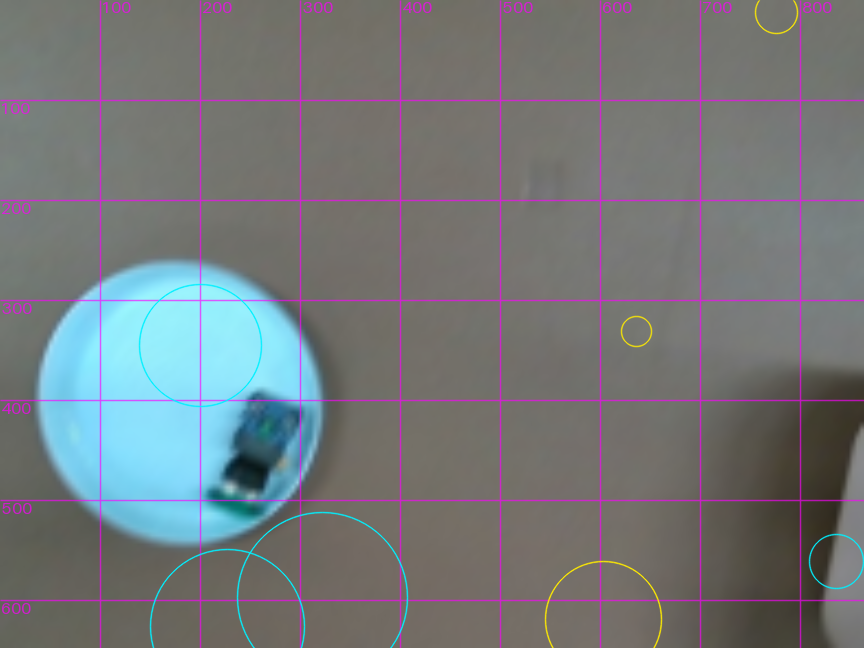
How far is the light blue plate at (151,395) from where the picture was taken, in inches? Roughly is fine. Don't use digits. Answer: twenty-one inches
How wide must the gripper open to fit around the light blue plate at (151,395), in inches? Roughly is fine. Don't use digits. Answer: seven inches
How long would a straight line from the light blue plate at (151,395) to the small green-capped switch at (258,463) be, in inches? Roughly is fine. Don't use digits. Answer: three inches
